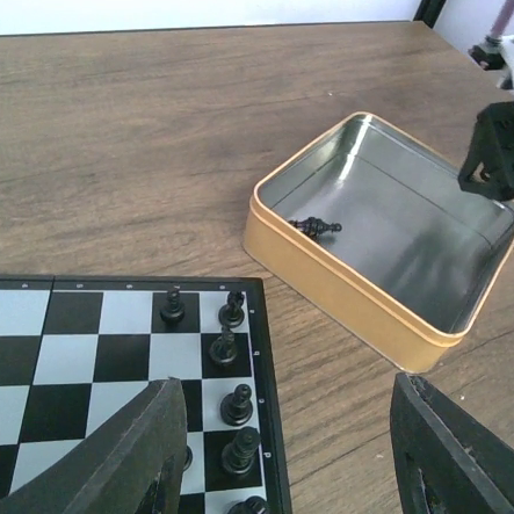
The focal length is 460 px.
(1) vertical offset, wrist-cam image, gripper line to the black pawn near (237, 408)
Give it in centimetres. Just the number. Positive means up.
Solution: -12.8
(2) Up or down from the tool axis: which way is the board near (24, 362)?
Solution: down
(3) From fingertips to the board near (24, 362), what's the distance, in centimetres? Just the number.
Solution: 22.9
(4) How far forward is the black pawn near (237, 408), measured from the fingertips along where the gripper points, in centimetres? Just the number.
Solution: 12.6
